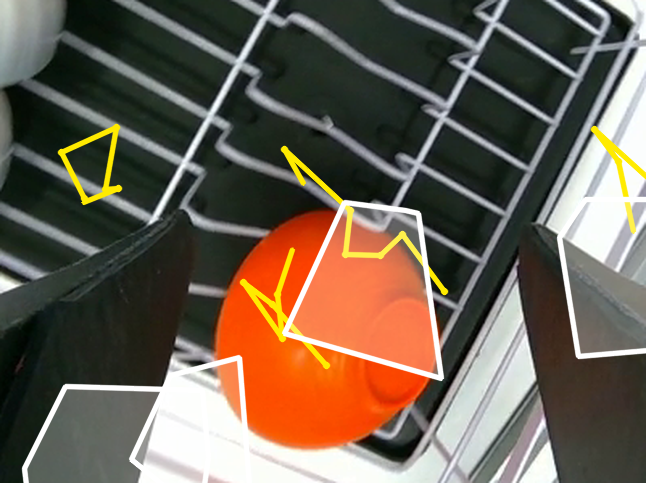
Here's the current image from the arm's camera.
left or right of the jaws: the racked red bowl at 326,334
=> Left
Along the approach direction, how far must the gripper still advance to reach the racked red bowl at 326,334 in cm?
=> 2.6 cm
